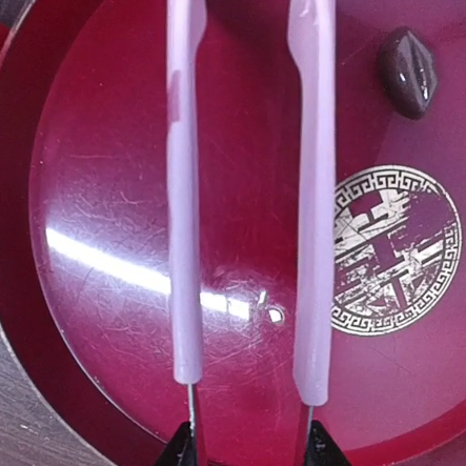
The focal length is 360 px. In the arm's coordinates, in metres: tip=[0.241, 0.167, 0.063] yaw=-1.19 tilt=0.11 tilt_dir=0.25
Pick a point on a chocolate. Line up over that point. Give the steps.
Chocolate: pixel (409, 79)
Spot straight below the gripper: (248, 342)
Offset right in the image: about 0.054 m
Offset up in the image: about 0.100 m
Image right, in the arm's axes = (cos(yaw), sin(yaw)) = (cos(-1.19), sin(-1.19)) = (0.372, -0.928)
Image up, in the arm's axes = (-sin(yaw), cos(yaw)) = (0.928, 0.372)
Move = offset right * image right + offset up * image up = 0.054 * (0.372, -0.928) + 0.100 * (0.928, 0.372) = (0.113, -0.013) m
New position = tip + move = (0.241, 0.167) + (0.113, -0.013) = (0.354, 0.154) m
Distance to move = sqrt(0.113^2 + (-0.013)^2) = 0.114 m
Lined up before the move (within 0.02 m)? 0.114 >= 0.02, so no
